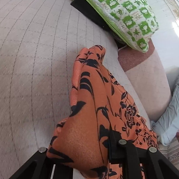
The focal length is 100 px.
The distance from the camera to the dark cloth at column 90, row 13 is 0.305 m.
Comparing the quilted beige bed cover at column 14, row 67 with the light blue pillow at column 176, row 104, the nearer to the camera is the quilted beige bed cover.
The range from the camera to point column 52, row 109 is 0.143 m.
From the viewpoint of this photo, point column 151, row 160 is 0.047 m away.
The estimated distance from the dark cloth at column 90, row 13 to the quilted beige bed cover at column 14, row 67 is 0.341 m.
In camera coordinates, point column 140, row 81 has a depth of 0.487 m.
